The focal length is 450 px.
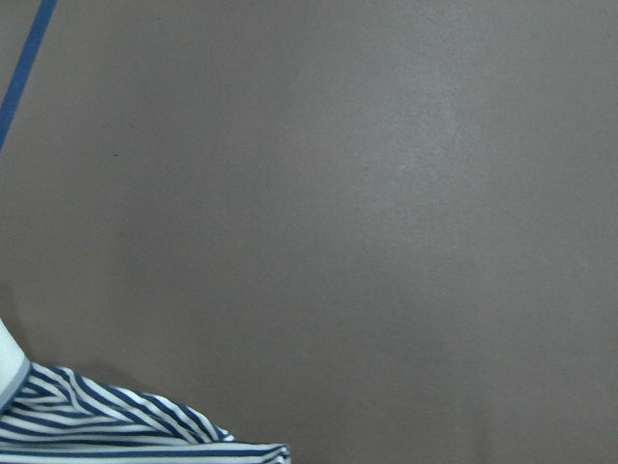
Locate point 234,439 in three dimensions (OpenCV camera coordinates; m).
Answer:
(-0.042, 0.114, 0.244)

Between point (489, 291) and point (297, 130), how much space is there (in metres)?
0.153

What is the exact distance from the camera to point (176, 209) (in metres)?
0.275

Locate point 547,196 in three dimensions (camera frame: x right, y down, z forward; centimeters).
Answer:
(14.7, -2.1, 27.7)

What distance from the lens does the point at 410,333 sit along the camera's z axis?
25.8cm

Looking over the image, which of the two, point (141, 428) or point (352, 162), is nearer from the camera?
point (141, 428)

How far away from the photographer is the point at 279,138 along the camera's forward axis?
0.937 feet

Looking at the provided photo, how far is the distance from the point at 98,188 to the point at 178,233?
0.059 metres

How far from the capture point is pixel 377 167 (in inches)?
11.08

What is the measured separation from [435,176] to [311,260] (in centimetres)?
9.5

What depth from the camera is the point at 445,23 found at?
30.4 cm

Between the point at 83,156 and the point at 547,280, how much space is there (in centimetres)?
29.6

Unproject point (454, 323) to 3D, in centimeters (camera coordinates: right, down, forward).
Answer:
(8.4, 5.4, 26.0)

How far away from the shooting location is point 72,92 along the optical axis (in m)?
0.292

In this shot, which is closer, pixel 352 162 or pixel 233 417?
pixel 233 417

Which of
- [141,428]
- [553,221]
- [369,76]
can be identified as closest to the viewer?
[141,428]

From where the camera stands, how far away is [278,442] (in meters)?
0.245

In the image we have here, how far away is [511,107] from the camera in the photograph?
0.291 metres

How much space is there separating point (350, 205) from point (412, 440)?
0.138 m

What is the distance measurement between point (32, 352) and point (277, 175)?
0.576ft

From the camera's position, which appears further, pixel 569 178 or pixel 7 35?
pixel 7 35

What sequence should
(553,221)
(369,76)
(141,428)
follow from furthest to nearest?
1. (369,76)
2. (553,221)
3. (141,428)

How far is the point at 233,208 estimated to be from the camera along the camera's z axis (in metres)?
0.275
